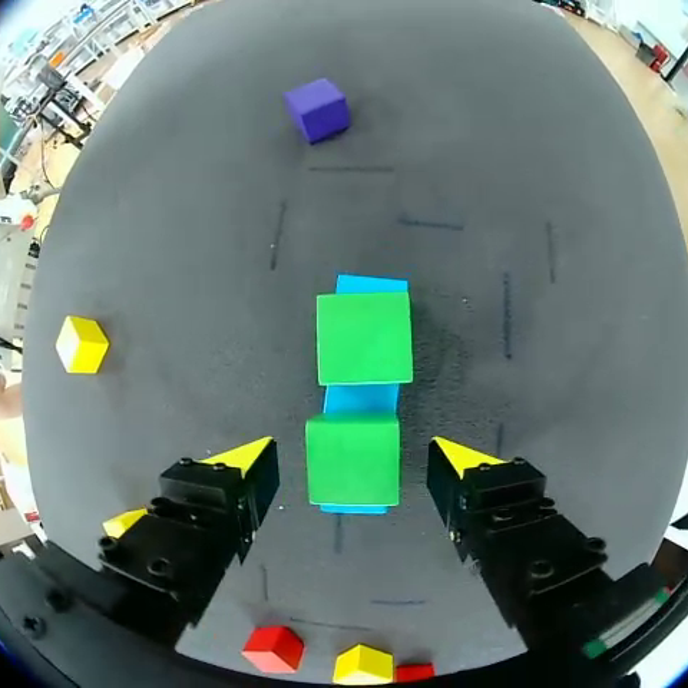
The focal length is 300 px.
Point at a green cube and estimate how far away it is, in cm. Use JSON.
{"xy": [361, 328], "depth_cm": 9.7}
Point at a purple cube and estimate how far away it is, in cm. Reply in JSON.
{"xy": [317, 106], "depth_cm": 14.2}
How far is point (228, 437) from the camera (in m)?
0.152
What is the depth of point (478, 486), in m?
0.070
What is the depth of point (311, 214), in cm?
16.3
